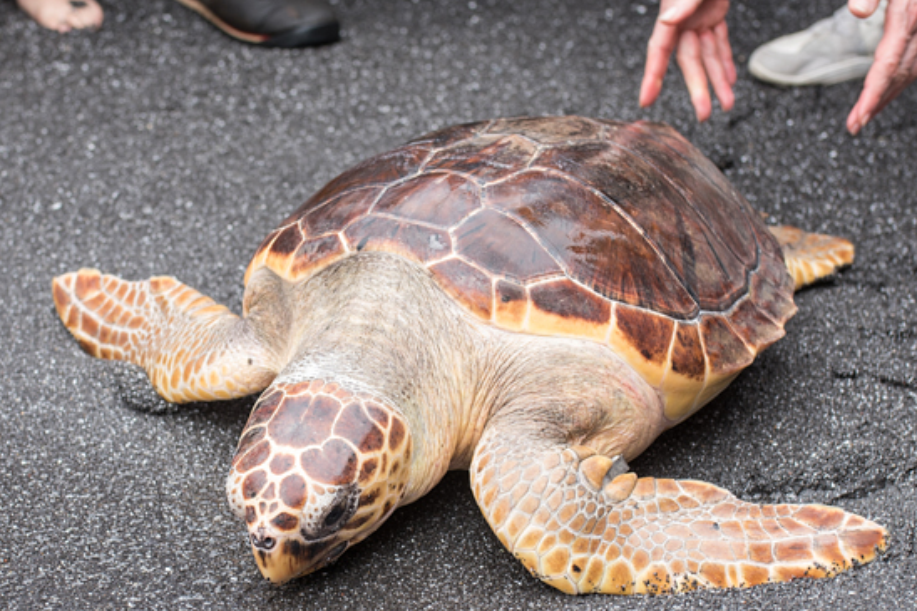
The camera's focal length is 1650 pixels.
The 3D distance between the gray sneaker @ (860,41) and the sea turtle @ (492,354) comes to 0.8 metres.
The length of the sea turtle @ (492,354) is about 0.6 metres.
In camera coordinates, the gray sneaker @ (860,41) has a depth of 1.8 metres.
